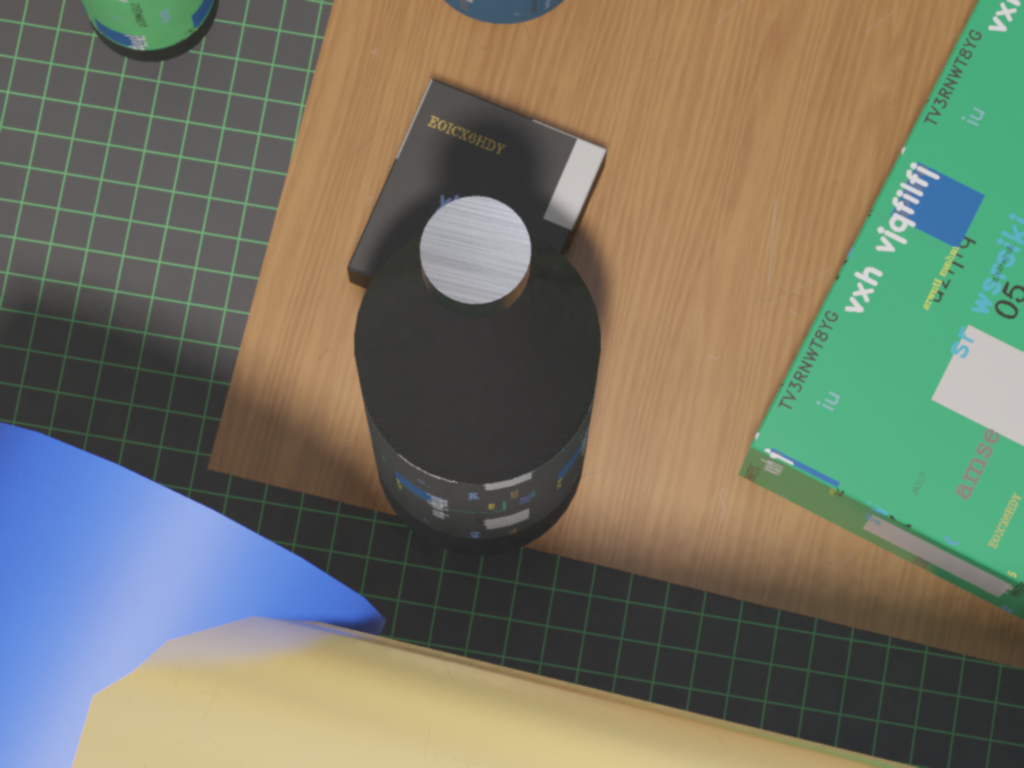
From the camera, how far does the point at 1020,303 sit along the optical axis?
43.57 inches

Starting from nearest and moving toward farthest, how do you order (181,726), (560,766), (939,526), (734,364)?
(560,766), (181,726), (939,526), (734,364)

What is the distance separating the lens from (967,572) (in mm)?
1113

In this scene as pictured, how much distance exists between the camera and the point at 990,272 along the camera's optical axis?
1.109 meters

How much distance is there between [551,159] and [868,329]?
5.31 inches

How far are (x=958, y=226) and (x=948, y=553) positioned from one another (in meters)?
0.115

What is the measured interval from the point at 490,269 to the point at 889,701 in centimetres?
34.5

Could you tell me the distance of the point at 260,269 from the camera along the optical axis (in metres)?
1.168

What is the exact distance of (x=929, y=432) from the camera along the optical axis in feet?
3.600

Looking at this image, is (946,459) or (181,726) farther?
(946,459)

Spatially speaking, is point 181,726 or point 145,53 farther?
point 145,53

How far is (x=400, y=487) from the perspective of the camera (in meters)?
1.066

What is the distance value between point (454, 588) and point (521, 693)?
0.479 meters

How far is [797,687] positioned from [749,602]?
0.035m

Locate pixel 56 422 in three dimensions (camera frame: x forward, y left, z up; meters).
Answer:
(1.156, 0.166, -0.014)

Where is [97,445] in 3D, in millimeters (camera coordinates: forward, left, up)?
(1154, 151, -22)

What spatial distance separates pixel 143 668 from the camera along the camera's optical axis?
2.295 ft

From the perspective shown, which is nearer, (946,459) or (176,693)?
(176,693)

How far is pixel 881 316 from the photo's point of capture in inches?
43.52

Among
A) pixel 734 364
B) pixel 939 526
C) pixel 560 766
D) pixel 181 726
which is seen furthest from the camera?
pixel 734 364

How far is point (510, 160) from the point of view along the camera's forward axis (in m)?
1.151

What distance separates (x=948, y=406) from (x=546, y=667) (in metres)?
0.172

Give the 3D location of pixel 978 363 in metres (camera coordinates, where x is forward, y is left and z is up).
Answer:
(1.102, -0.162, 0.007)
